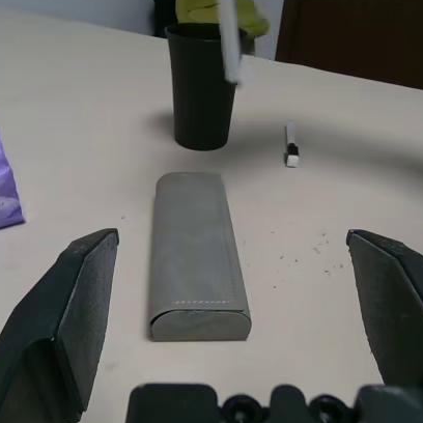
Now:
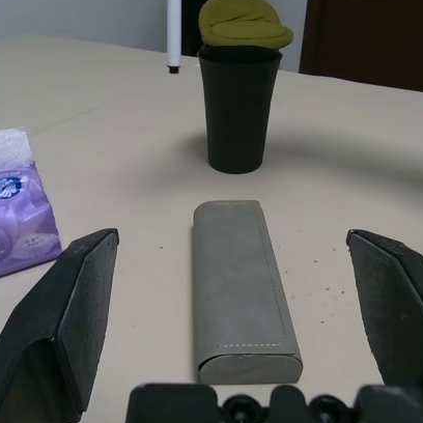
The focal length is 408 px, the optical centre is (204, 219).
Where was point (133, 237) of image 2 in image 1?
[95, 206]
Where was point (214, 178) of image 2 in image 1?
[179, 153]
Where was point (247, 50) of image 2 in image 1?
[215, 27]
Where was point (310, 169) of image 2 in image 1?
[274, 148]
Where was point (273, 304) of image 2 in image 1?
[226, 266]
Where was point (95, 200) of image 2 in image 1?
[59, 170]
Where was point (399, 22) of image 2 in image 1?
[373, 17]
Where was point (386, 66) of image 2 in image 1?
[359, 61]
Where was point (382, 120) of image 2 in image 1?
[346, 106]
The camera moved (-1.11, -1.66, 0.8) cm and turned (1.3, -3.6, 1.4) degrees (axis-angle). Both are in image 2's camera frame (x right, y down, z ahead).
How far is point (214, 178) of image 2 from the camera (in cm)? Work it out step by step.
Match in image 1: (179, 153)
Lens distortion: small
With the camera's turn undone = (179, 153) rotated by (-1.3, 3.6, -1.4) degrees = (203, 163)
Parallax in y = 163 - 178 = -15 px
Pixels from centre = 163 - 219 = -56 px
Depth = (focal length * move down - pixels from centre * move ahead) / parallax = (408 * (-1.66) - (-56) * 0.8) / (-15) = (-677.28 - (-44.8)) / (-15) = -632.48 / (-15) = 42.2 cm
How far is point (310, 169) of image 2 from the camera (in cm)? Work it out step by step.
Match in image 1: (274, 148)
Lens distortion: small
With the camera's turn undone = (274, 148) rotated by (-1.3, 3.6, -1.4) degrees = (299, 155)
Parallax in y = 155 - 169 = -14 px
Pixels from centre = 155 - 219 = -64 px
Depth = (focal length * move down - pixels from centre * move ahead) / parallax = (408 * (-1.66) - (-64) * 0.8) / (-14) = (-677.28 - (-51.2)) / (-14) = -626.08 / (-14) = 44.7 cm
